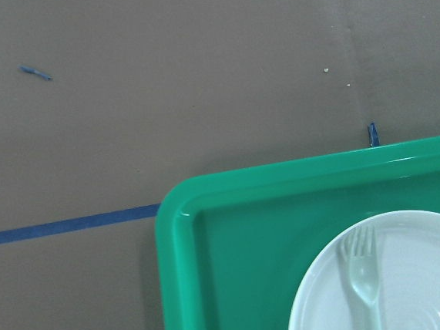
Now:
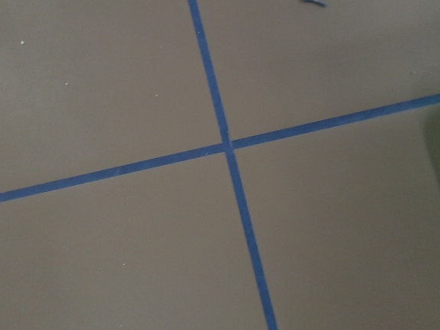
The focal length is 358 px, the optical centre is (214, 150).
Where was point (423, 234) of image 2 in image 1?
out of view
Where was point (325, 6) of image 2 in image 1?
[49, 79]
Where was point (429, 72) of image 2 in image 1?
[160, 173]
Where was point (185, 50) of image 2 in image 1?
out of view
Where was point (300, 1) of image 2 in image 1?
[19, 70]
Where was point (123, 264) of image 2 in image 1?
out of view
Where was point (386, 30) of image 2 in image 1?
[116, 116]
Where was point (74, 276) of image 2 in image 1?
out of view
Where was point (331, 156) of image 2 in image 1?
[20, 278]
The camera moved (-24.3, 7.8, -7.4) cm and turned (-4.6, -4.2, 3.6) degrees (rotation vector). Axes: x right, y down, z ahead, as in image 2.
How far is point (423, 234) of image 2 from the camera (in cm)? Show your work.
Match in image 1: out of view, so can't triangulate
Depth ≈ 35.2 cm
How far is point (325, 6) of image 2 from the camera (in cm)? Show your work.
Match in image 1: (49, 79)
Lens distortion: small
With the camera's turn undone = (49, 79) rotated by (4.6, 4.2, -3.6) degrees = (72, 61)
Parallax in x = 72 - 325 = -253 px
Pixels from centre = 72 - 214 = -142 px
Depth = (focal length * move right - pixels from centre * move ahead) / parallax = (358 * (-24.3) - (-142) * (-7.4)) / (-253) = (-8699.4 - 1050.8) / (-253) = -9750.2 / (-253) = 38.5 cm
